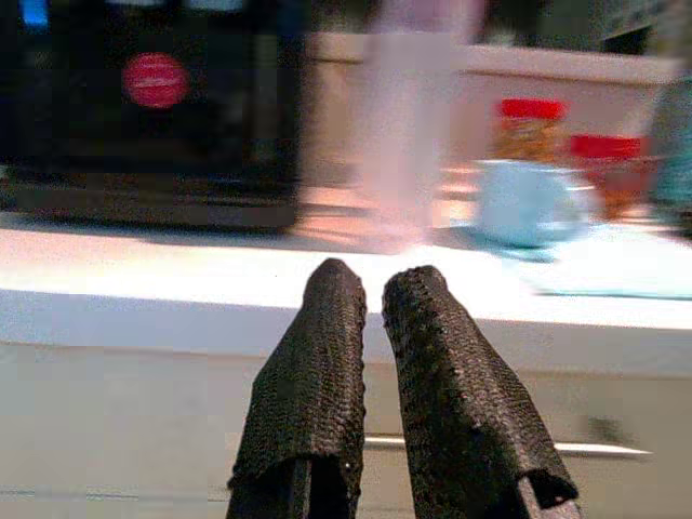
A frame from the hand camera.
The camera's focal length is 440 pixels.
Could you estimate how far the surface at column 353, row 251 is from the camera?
34.3 centimeters
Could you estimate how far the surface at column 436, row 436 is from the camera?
6.5 centimeters
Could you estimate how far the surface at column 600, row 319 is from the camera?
24.5 centimeters
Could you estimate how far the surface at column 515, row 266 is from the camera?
32.9 centimeters
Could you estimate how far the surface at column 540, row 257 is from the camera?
35.1 centimeters
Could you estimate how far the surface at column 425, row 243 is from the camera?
37.1 centimeters
